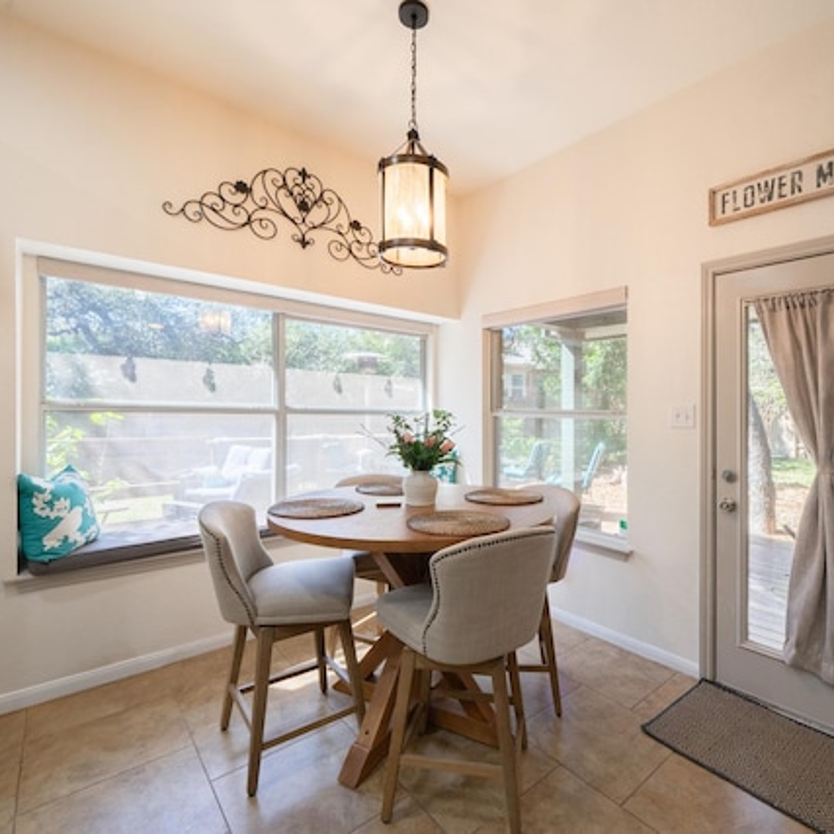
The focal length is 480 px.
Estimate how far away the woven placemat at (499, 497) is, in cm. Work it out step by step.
Edge pixels: (464, 497), (543, 497)
Real size: about 37.7 cm
Size in pixels = 543 - 464 = 79 px
Distance from the camera = focal length * real size / size in pixels = 480 * 37.7 / 79 = 229.1 cm
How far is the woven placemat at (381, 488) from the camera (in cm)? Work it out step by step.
Edge pixels: (356, 489), (402, 489)
Real size: about 24.2 cm
Size in pixels = 402 - 356 = 46 px
Distance from the camera = focal length * real size / size in pixels = 480 * 24.2 / 46 = 252.5 cm
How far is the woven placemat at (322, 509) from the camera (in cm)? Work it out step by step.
Edge pixels: (269, 508), (363, 508)
Real size: about 39.0 cm
Size in pixels = 363 - 269 = 94 px
Distance from the camera = focal length * real size / size in pixels = 480 * 39.0 / 94 = 199.1 cm
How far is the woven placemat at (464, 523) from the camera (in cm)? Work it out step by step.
Edge pixels: (406, 523), (510, 523)
Real size: about 37.8 cm
Size in pixels = 510 - 406 = 104 px
Distance from the camera = focal length * real size / size in pixels = 480 * 37.8 / 104 = 174.5 cm
